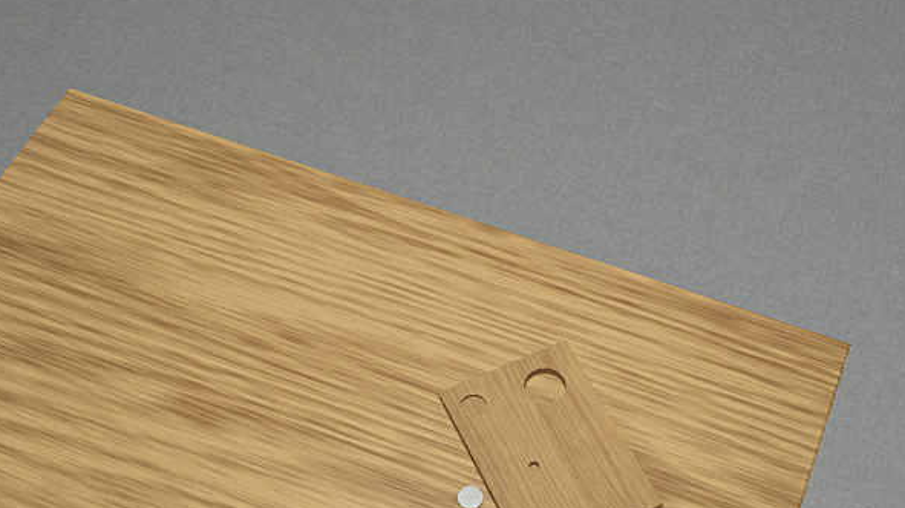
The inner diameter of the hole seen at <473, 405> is 2 centimetres.
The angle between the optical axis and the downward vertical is 35°.
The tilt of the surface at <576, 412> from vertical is 90°.
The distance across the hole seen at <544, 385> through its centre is 3 centimetres.
